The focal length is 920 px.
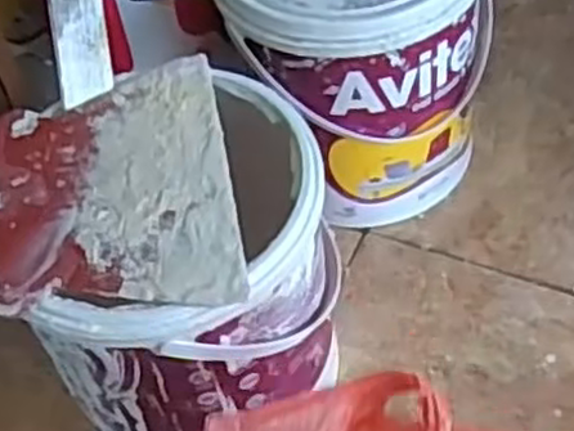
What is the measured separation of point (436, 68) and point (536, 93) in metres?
0.204

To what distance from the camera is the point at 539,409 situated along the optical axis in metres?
0.588

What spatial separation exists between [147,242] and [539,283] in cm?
31.7

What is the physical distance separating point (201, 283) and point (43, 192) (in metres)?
0.110

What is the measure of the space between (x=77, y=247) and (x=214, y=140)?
0.094 meters

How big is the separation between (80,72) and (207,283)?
162 mm

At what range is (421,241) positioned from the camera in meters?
0.684

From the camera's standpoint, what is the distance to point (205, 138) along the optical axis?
49.7cm

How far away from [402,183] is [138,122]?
22.6cm

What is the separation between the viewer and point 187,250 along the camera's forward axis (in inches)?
17.75

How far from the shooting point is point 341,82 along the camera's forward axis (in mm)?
584

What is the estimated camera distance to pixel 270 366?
20.09 inches

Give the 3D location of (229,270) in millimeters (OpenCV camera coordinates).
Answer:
(-27, 27, 440)

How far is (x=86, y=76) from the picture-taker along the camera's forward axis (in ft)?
1.715

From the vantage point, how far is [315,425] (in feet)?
1.296

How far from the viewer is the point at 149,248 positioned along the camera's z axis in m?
0.454

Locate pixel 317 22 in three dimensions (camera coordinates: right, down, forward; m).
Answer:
(0.019, -0.117, 0.551)

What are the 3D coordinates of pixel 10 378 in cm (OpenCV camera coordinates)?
(-19.5, 11.6, 65.5)
